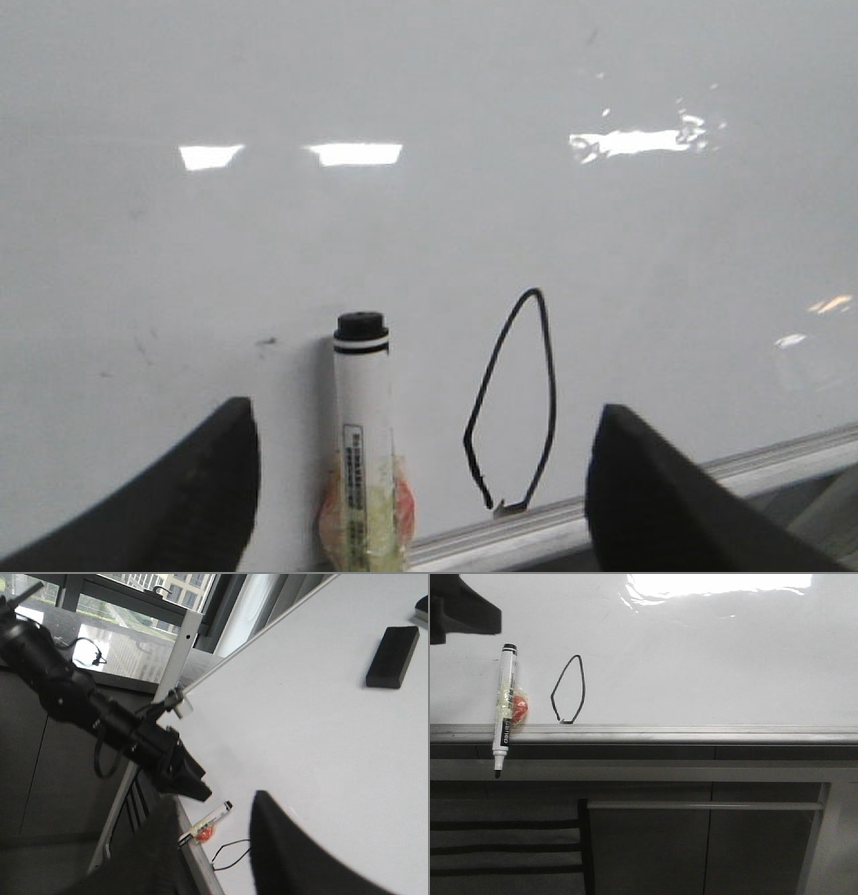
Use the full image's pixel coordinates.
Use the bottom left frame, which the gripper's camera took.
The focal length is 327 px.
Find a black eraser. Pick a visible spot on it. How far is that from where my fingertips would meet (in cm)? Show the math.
Where the fingertips would meet: pixel (218, 816), depth: about 11.7 cm
Black eraser: pixel (392, 656), depth: about 52.1 cm
Forward = object depth - fingertip depth = 52.1 - 11.7 = 40.4 cm
Right of the fingertips: about 27.7 cm
Down from the fingertips: about -14.5 cm
Straight-line distance = sqrt(forward^2 + right^2 + down^2) = sqrt(40.4^2 + 27.7^2 + (-14.5)^2) = 51.1 cm
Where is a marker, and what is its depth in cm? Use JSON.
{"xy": [208, 820], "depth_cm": 52.9}
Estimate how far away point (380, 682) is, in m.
0.52
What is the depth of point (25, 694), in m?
0.95
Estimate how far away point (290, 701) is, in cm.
60.6
